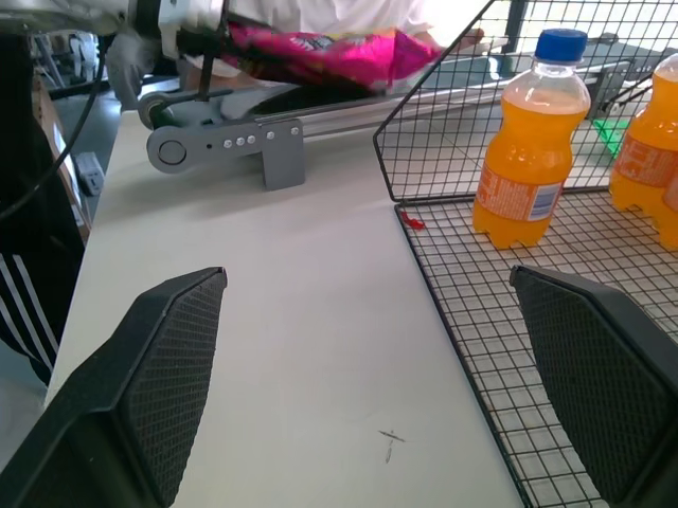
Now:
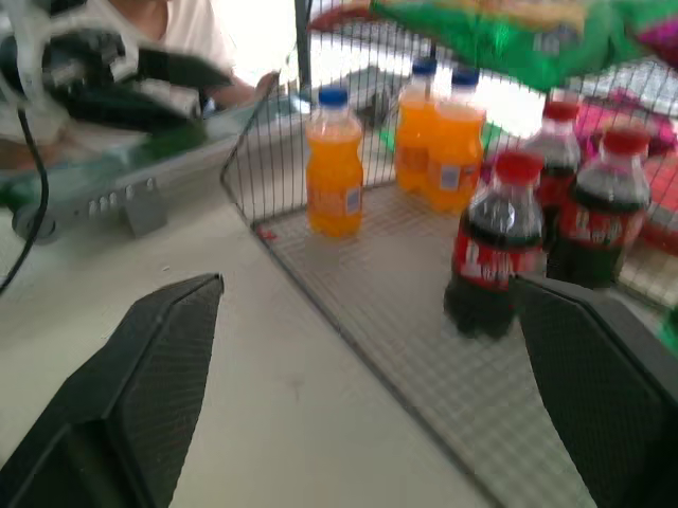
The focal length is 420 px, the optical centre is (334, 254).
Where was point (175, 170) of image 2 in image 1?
[327, 121]
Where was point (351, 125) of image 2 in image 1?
[574, 92]
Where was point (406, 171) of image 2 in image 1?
[629, 181]
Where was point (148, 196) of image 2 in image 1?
[290, 144]
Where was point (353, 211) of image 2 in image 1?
[538, 217]
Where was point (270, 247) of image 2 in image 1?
[412, 238]
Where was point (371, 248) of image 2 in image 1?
hidden
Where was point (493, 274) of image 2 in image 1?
out of view
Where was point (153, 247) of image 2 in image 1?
[281, 202]
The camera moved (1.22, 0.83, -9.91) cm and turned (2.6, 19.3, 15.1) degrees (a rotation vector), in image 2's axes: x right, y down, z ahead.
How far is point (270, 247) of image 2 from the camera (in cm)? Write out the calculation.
Same point in image 1: (412, 238)
Lens distortion: small
With the camera's turn undone = (412, 238) rotated by (-2.6, -19.3, -15.1) degrees = (266, 256)
Disparity in y = 256 − 247 = 9 px, too small to triangulate
Depth ≈ 45.8 cm
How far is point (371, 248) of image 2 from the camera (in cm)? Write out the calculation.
Same point in image 1: hidden, so can't triangulate
Depth ≈ 45.3 cm
